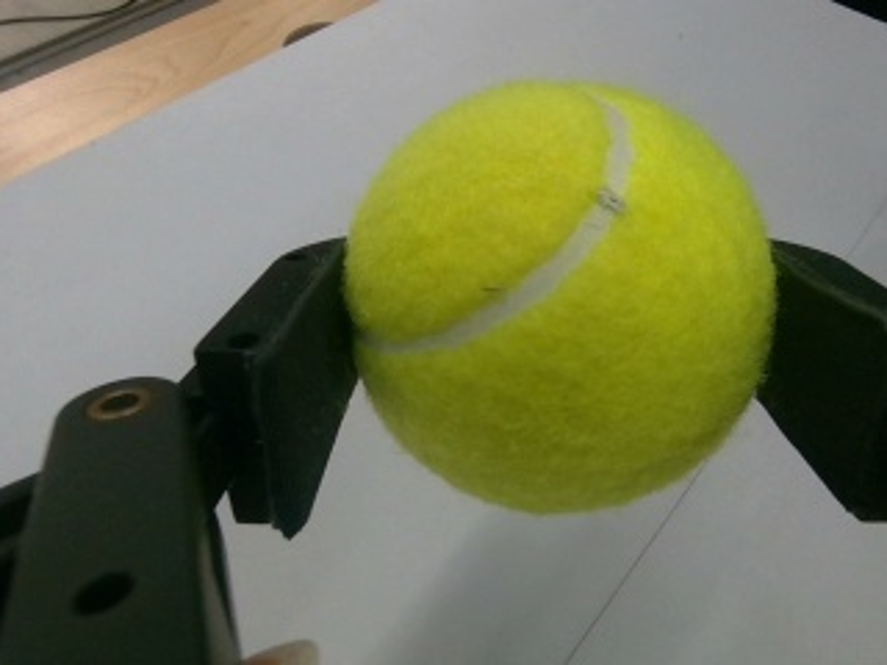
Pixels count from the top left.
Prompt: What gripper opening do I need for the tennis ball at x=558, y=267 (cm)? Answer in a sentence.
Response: Edge to edge, the tennis ball at x=558, y=267 spans 6.6 cm.

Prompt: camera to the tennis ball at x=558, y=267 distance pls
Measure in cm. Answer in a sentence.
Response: From the lens, the tennis ball at x=558, y=267 is about 7.7 cm away.

